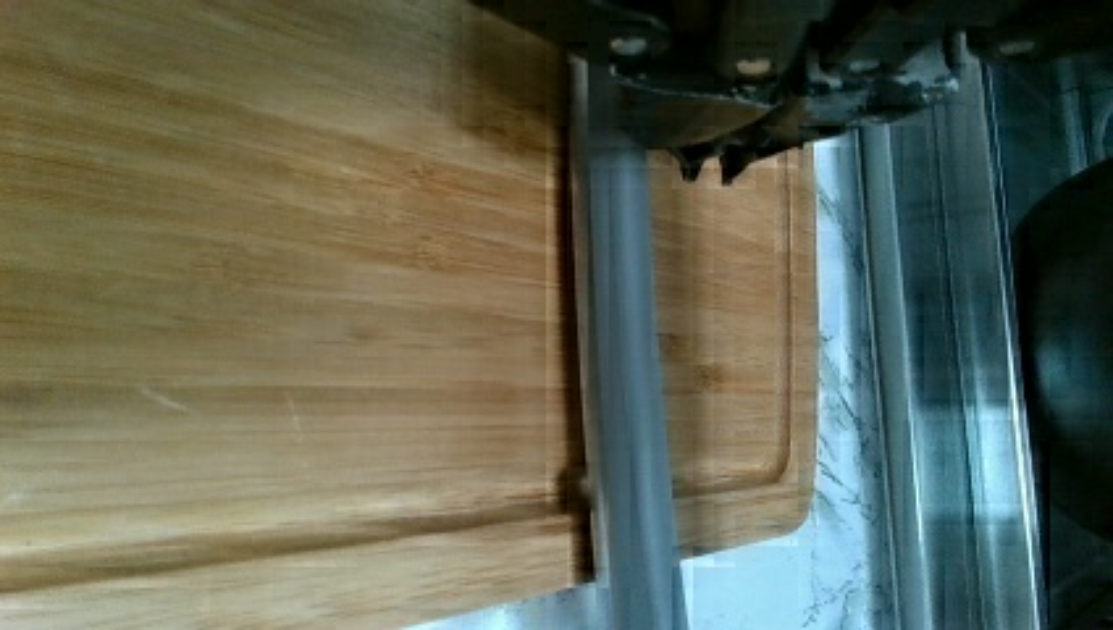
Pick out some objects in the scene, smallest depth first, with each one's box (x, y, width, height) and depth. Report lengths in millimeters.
wooden cutting board: [0, 0, 816, 627], 129 mm
black pan: [1013, 160, 100, 381], 297 mm

